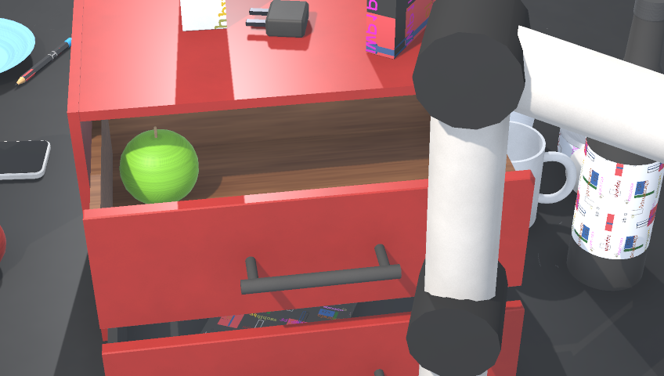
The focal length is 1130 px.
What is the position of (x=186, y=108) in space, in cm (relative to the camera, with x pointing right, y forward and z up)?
(-11.9, 92.7, 6.5)

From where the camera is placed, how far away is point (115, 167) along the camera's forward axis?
1.06m

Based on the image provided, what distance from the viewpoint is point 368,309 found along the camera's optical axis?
1.08 m

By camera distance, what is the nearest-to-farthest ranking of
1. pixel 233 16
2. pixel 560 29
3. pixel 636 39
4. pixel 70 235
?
pixel 636 39
pixel 233 16
pixel 70 235
pixel 560 29

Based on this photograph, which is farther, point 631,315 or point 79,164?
point 631,315

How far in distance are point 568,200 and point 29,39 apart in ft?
2.41

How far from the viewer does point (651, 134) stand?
2.111ft

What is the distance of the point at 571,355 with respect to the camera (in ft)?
3.42

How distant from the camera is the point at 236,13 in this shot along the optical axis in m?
1.05

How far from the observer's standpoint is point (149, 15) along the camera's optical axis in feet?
3.45

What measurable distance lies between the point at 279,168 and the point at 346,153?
0.221 feet

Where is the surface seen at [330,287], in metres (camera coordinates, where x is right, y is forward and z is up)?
(-0.002, 0.890, -0.078)

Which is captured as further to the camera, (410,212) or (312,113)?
(312,113)

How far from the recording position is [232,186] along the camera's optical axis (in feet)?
3.39

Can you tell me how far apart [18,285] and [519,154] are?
537mm

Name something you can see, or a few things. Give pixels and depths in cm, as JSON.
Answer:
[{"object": "bottle", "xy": [618, 185], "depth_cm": 104.5}, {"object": "charger", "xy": [282, 18], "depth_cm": 100.9}]

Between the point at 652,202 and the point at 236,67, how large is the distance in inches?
16.21

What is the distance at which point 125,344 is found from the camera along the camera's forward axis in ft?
2.90
